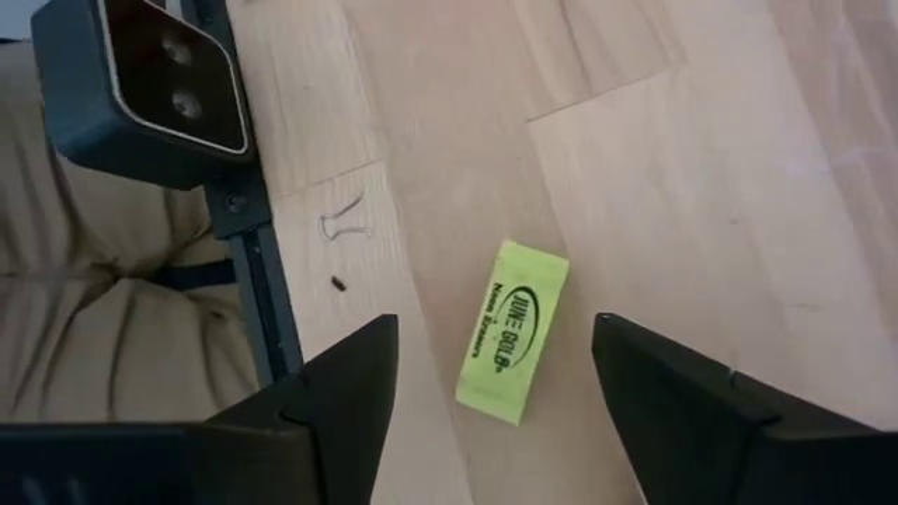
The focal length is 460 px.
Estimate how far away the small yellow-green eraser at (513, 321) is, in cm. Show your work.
Actual size: about 4.8 cm
Endpoints: (485, 413), (536, 250)
Apparent size = sqrt((536 - 485)^2 + (413 - 250)^2) = 171 px
Distance from the camera = focal length * actual size / apparent size = 460 * 4.8 / 171 = 12.9 cm
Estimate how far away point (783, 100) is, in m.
0.117
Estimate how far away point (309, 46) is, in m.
0.154
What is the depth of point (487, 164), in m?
0.137
